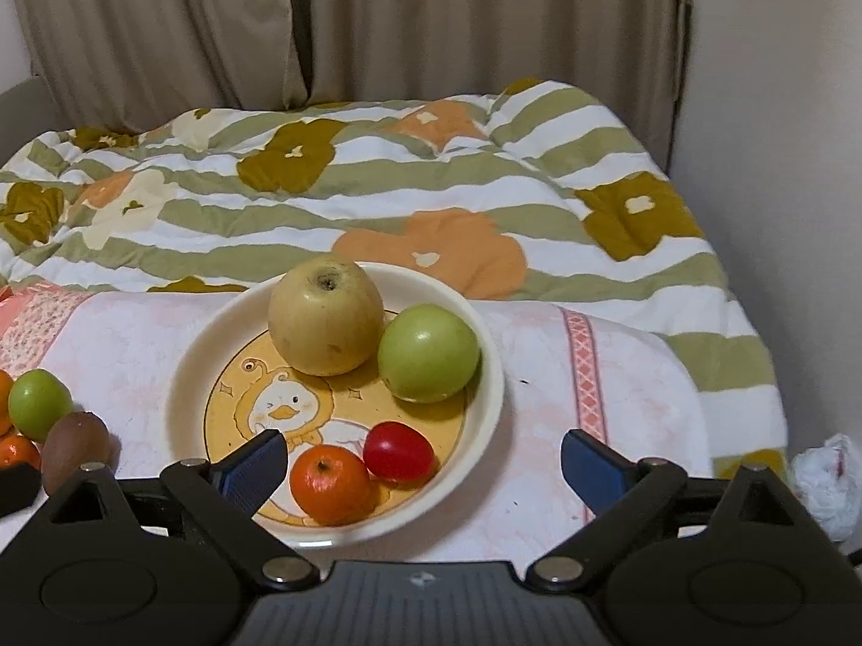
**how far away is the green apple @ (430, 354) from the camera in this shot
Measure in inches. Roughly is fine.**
I'd say 9 inches.

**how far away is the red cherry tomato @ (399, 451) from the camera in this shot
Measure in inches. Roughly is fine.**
I'd say 9 inches.

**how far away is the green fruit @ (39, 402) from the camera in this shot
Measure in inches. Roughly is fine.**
I'd say 9 inches.

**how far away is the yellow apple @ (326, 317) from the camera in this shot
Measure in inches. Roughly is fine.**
I'd say 10 inches.

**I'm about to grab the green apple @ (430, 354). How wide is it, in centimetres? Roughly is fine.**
Something like 5 centimetres.

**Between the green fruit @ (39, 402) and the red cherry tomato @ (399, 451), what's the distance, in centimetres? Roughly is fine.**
The distance is about 25 centimetres.

